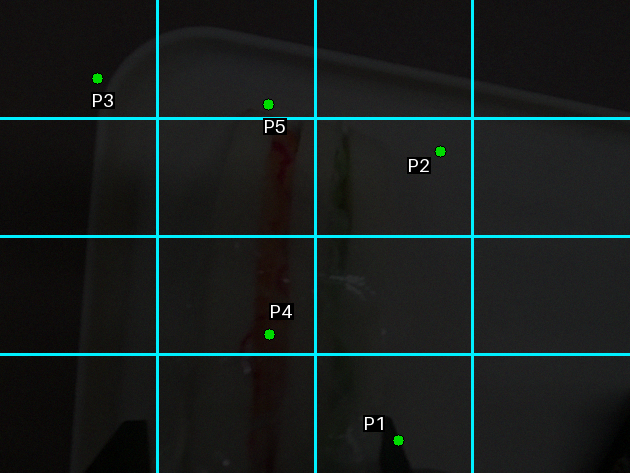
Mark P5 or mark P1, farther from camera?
Mark P5.
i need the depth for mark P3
7.2 in.
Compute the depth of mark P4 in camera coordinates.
4.8 in.
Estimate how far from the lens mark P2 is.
7.3 in.
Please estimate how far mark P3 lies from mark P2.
4.7 in.
